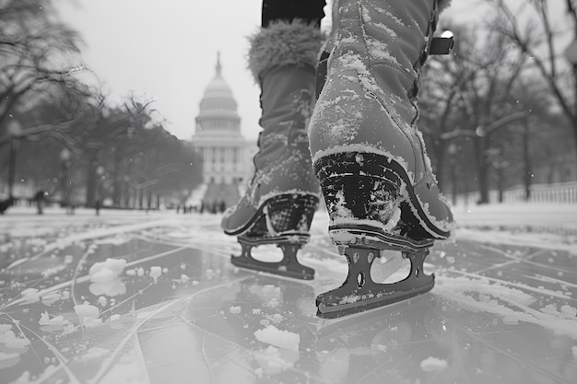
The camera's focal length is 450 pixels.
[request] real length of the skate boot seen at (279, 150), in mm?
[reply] 418
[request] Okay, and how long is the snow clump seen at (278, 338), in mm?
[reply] 47
